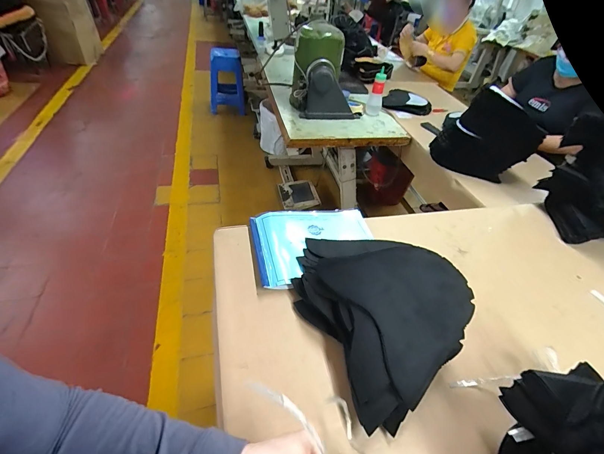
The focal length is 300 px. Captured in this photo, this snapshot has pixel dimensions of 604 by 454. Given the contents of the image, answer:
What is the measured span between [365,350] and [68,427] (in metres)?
0.39

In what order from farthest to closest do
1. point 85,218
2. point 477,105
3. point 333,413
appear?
point 85,218 → point 477,105 → point 333,413

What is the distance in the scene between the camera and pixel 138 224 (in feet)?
5.73

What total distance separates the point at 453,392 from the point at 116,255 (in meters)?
1.66

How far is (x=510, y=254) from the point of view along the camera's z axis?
2.524ft

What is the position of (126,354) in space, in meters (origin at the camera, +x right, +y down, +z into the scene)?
(-0.680, 0.494, 1.165)

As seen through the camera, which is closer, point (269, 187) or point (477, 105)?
point (477, 105)

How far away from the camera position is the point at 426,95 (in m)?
1.56

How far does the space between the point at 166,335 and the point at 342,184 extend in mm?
1052

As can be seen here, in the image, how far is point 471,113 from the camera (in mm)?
1001

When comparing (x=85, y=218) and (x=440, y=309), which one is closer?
(x=440, y=309)

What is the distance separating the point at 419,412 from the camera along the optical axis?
485mm

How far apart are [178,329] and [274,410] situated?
0.95m

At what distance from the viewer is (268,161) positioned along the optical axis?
7.074 ft

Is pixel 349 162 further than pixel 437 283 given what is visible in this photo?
Yes

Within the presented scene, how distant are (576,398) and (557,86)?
1.35 meters

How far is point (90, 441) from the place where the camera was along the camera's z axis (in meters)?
0.32

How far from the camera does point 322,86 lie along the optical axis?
50.33 inches

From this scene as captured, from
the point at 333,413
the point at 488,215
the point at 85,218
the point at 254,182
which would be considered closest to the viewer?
the point at 333,413

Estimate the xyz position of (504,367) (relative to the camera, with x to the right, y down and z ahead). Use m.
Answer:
(0.366, 0.255, 0.544)

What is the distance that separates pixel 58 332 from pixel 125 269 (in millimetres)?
399

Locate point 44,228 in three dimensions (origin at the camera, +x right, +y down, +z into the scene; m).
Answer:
(-1.346, 0.007, 1.573)

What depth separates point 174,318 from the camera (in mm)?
1312
